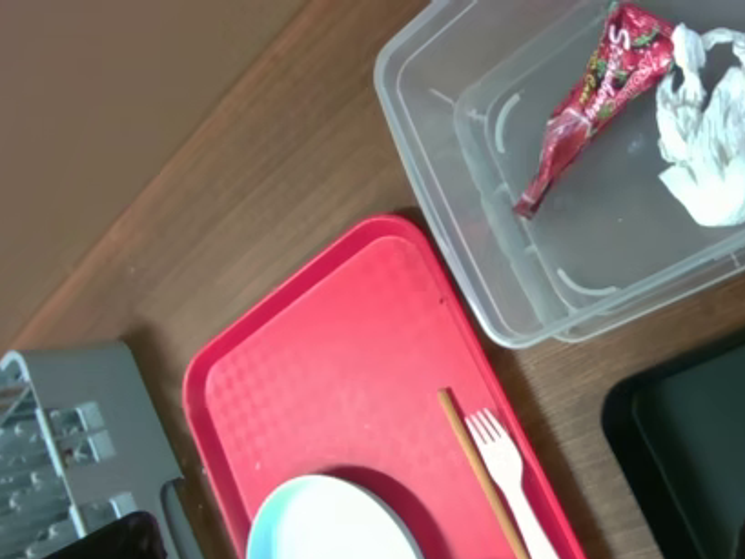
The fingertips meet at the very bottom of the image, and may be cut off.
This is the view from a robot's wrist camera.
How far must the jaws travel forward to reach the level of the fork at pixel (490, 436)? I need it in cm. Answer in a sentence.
The axial distance from the jaws to the fork at pixel (490, 436) is 26.7 cm.
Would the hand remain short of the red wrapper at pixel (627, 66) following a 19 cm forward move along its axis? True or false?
true
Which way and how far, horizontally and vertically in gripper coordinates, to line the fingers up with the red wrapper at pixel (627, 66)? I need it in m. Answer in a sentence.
In the end effector's frame, pointing the fingers straight at the red wrapper at pixel (627, 66) calls for a shift of 0.104 m right and 0.067 m up.
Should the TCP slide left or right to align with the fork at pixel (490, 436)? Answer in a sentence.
Compared with the jaws, the fork at pixel (490, 436) is off to the right.
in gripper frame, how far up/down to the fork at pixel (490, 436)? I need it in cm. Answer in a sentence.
In the end effector's frame, the vertical correction needed to align with the fork at pixel (490, 436) is 16.6 cm down.
